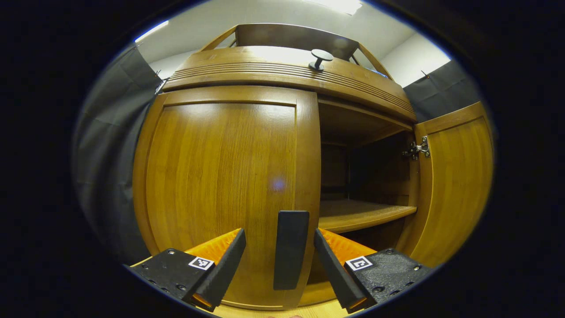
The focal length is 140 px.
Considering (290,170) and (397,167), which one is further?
(397,167)

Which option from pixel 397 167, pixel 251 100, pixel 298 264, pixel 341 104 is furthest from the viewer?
pixel 397 167

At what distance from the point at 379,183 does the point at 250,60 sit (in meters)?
0.50

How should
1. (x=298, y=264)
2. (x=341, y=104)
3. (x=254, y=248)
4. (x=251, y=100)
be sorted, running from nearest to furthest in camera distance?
(x=298, y=264) → (x=254, y=248) → (x=251, y=100) → (x=341, y=104)

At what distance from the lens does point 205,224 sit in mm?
140

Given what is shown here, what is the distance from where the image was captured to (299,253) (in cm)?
11.2

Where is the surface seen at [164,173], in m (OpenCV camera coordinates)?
(-0.154, 0.019, 0.139)

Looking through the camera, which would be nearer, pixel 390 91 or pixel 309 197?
pixel 309 197

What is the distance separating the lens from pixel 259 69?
18.2 cm

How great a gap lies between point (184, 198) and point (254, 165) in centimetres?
10.3

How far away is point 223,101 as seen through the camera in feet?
0.54

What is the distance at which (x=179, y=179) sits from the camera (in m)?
0.14

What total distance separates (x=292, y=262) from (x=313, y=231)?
56 mm

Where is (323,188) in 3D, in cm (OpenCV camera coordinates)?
(17.7, 13.2, 56.0)

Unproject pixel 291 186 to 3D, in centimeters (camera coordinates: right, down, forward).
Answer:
(1.2, 3.4, 16.3)

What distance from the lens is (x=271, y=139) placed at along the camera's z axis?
16.9 cm

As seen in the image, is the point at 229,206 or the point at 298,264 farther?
the point at 229,206

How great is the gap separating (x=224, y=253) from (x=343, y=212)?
0.867 ft

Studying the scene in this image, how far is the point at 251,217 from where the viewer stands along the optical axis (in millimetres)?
151

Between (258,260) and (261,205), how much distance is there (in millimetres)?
91

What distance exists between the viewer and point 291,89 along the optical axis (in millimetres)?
183

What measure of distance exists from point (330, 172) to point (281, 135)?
0.46 metres

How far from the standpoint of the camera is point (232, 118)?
16.5 cm
